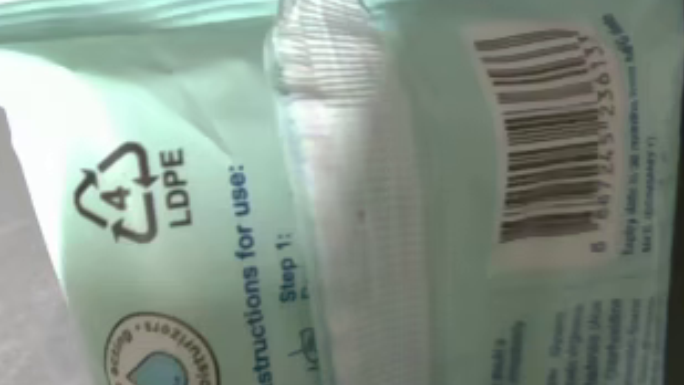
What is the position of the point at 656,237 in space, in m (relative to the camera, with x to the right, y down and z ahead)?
(0.040, 0.006, 0.094)

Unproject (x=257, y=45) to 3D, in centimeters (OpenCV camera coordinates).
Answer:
(-1.0, -1.6, 8.2)

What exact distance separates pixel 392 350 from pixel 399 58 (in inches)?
1.31

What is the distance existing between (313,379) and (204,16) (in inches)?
1.71

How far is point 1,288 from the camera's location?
3.46 inches

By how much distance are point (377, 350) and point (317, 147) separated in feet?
0.078

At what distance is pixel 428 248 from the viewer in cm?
8.3

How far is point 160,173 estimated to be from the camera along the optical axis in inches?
3.03

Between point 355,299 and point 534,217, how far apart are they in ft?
0.082

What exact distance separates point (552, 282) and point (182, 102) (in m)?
0.050

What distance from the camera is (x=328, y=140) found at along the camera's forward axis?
0.079 meters

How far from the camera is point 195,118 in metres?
0.078

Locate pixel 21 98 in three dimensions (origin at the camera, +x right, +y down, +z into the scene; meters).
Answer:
(-0.036, -0.010, 0.080)

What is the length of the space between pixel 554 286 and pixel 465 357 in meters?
0.015

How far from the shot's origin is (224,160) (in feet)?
0.255

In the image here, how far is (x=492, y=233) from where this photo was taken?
8.6 centimetres

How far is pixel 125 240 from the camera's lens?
0.077 metres

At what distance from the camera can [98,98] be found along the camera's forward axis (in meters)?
0.078
